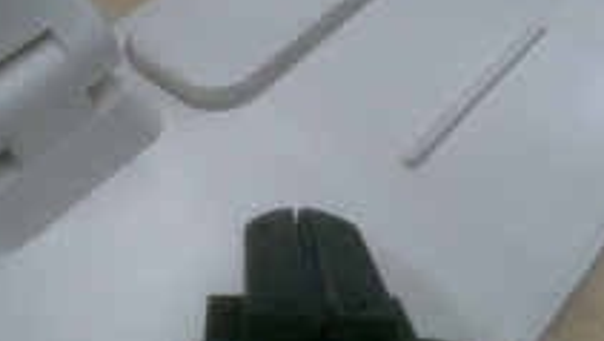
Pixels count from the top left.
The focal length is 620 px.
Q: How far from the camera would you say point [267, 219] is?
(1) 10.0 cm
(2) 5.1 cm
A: (1) 10.0 cm
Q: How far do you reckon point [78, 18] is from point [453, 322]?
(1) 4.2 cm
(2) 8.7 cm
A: (2) 8.7 cm
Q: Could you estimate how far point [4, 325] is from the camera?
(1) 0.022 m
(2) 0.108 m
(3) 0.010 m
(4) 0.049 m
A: (2) 0.108 m
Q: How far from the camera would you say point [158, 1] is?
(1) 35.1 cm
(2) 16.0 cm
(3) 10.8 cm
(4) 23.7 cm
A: (2) 16.0 cm
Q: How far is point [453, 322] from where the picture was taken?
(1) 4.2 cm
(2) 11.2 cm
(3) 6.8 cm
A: (2) 11.2 cm
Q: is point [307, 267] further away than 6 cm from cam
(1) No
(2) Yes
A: (2) Yes
